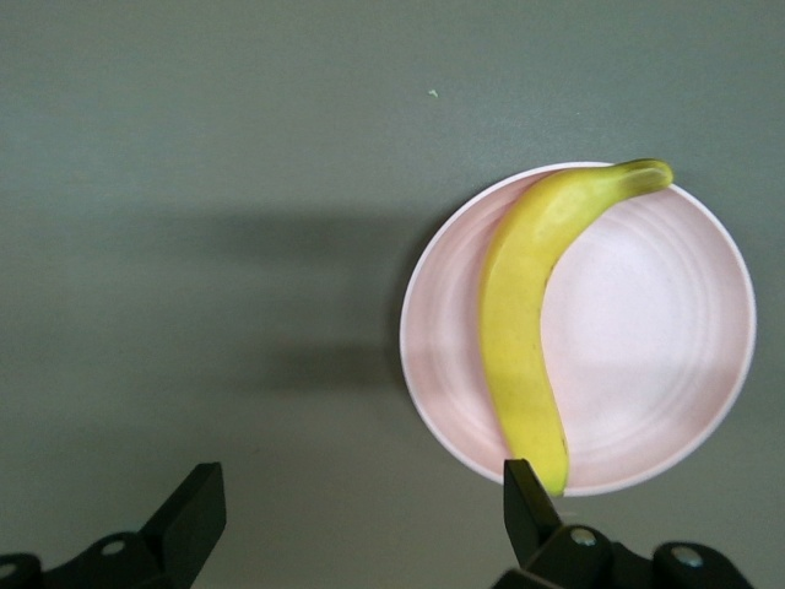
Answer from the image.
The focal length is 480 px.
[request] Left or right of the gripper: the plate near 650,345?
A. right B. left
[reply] A
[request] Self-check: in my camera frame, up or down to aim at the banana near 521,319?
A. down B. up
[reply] B
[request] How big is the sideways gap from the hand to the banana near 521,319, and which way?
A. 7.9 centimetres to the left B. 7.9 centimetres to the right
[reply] B
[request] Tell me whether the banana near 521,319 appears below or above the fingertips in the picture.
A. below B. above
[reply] B
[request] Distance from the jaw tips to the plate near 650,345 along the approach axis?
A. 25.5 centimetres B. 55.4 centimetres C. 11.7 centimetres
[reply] C
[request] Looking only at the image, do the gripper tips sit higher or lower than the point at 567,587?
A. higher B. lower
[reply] A
